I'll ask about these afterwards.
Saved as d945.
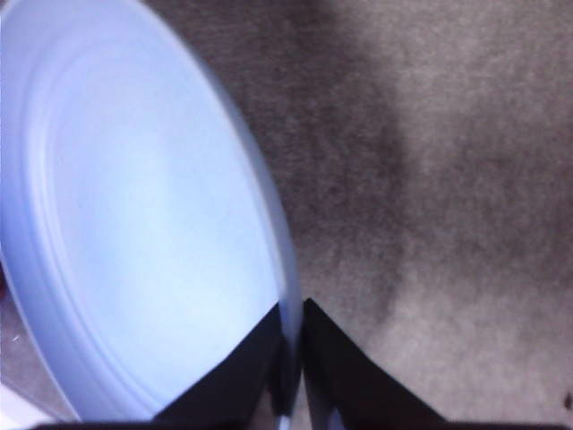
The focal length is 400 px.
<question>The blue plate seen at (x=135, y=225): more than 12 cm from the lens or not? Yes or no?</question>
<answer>Yes.</answer>
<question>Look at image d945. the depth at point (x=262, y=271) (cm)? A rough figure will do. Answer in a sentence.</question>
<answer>Seen from the camera, point (x=262, y=271) lies at a depth of 13 cm.</answer>
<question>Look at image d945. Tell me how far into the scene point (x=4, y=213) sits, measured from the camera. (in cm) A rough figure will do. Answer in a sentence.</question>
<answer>Point (x=4, y=213) sits 21 cm from the camera.</answer>
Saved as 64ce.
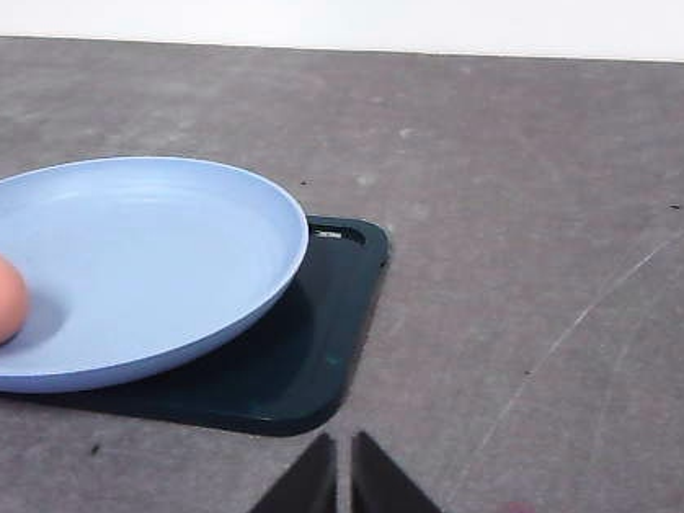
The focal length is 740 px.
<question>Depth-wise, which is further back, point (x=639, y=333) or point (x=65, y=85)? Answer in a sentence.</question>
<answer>From the camera's viewpoint, the farther of point (x=639, y=333) and point (x=65, y=85) is point (x=65, y=85).</answer>
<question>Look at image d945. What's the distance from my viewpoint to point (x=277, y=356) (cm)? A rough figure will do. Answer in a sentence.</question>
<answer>The depth of point (x=277, y=356) is 9 cm.</answer>
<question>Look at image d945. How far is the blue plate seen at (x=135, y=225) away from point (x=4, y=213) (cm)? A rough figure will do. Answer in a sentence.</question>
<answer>In the real scene, the blue plate seen at (x=135, y=225) and point (x=4, y=213) are separated by 9 cm, point to point.</answer>
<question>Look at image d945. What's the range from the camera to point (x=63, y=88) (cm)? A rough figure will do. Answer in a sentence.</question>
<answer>Measured from the camera, point (x=63, y=88) is 16 cm away.</answer>
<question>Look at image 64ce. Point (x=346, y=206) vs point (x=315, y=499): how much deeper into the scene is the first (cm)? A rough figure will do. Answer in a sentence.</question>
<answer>The difference in camera distance, point (x=346, y=206) minus point (x=315, y=499), is 35 cm.</answer>
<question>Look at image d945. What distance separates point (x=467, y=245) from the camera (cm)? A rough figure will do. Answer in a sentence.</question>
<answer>Point (x=467, y=245) lies at roughly 12 cm from the camera.</answer>
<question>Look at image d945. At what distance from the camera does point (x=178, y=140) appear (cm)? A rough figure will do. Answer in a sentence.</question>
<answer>Point (x=178, y=140) is at a depth of 14 cm.</answer>
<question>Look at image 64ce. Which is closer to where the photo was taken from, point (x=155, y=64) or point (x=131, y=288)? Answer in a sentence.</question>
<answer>In the depth comparison of point (x=155, y=64) and point (x=131, y=288), the closer one is point (x=131, y=288).</answer>
